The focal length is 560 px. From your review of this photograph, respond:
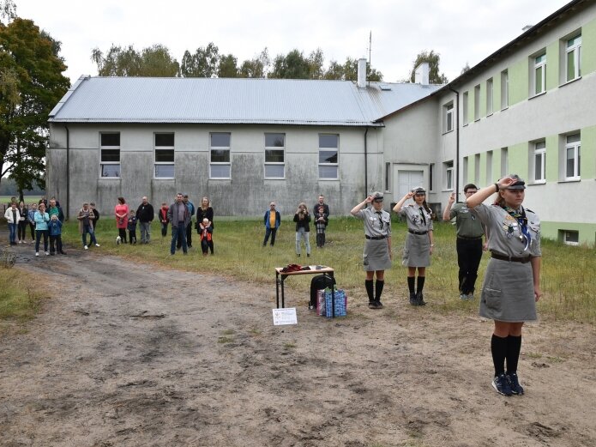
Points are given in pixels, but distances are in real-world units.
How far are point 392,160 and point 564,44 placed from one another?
42.1 ft

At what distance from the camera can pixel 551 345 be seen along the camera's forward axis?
6880 millimetres

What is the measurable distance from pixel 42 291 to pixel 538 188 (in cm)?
1695

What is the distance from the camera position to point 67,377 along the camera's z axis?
577 centimetres

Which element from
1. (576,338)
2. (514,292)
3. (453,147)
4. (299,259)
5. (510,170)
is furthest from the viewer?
(453,147)

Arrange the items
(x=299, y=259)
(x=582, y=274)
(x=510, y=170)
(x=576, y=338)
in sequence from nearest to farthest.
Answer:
(x=576, y=338) → (x=582, y=274) → (x=299, y=259) → (x=510, y=170)

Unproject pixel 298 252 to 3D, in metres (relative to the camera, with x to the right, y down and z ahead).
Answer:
(0.00, 0.88, 16.94)

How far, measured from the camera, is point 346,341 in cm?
717

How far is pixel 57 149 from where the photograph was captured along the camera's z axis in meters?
29.6

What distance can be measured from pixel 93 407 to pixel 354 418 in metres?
2.27

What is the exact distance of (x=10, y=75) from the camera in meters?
19.0

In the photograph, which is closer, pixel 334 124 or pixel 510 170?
pixel 510 170

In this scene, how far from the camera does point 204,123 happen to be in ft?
97.4

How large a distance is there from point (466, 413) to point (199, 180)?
26511 mm

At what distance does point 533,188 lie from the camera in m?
20.8

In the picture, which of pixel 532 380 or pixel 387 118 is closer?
pixel 532 380

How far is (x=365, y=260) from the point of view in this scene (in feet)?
30.0

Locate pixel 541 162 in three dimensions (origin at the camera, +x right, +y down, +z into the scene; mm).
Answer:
(9081, -2271, 20802)

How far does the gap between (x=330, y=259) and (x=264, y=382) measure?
10328 mm

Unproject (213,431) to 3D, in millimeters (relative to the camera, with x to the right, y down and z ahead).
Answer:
(-665, 1625, 4382)

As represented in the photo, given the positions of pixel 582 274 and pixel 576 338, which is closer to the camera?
pixel 576 338

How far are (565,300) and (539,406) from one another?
200 inches

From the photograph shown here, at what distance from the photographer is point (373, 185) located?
30715 mm
